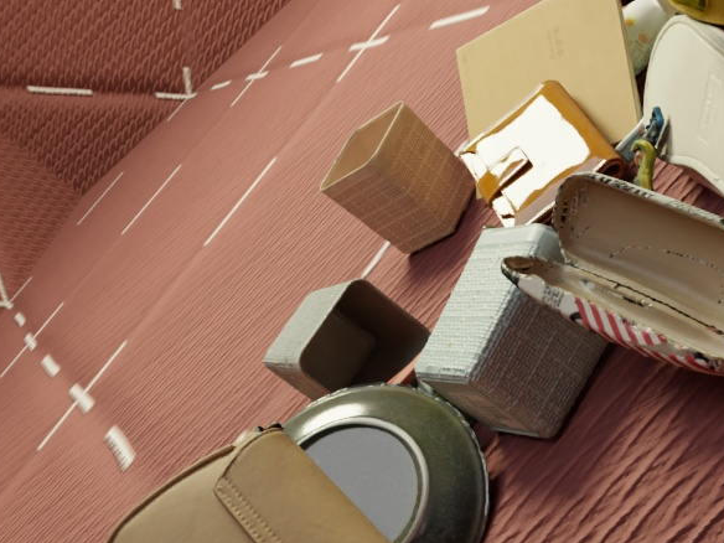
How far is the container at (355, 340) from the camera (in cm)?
94.4
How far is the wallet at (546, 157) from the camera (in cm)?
91.9
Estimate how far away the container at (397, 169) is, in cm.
108.5
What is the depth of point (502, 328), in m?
0.698
